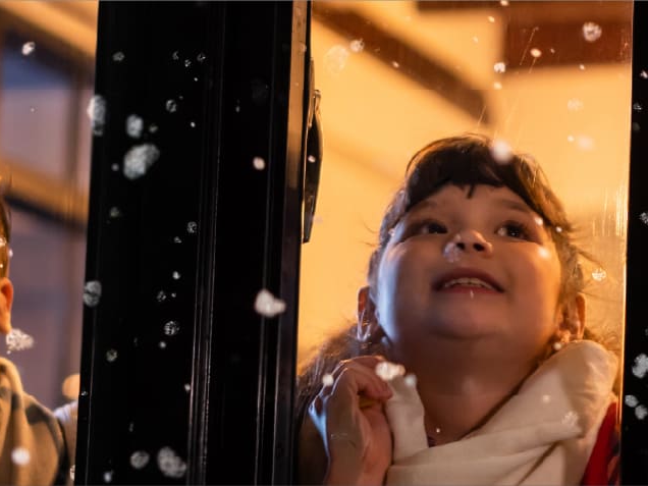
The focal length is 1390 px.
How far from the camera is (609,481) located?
1141mm

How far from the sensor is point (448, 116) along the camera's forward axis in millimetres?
1209

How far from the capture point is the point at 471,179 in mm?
1197

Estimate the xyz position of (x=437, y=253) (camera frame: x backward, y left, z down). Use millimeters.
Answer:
(-1192, -98, 9)

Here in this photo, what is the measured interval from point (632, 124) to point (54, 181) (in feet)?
1.79

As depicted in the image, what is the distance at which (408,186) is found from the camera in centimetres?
121

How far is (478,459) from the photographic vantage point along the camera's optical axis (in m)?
1.17

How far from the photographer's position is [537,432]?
45.5 inches

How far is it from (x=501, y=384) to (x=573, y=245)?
134 mm

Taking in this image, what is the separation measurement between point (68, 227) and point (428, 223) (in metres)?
0.35

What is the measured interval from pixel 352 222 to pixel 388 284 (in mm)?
65

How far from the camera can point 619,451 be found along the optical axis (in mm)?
1139

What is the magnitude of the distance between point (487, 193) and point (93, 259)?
1.24 ft

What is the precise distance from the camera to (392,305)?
1.21 meters

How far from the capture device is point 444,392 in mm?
1192

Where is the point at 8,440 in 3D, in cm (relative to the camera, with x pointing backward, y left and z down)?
(-133, 30, 19)

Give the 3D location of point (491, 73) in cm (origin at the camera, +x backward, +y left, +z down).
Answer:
(-121, -15, -15)

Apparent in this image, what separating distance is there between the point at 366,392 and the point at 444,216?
17cm
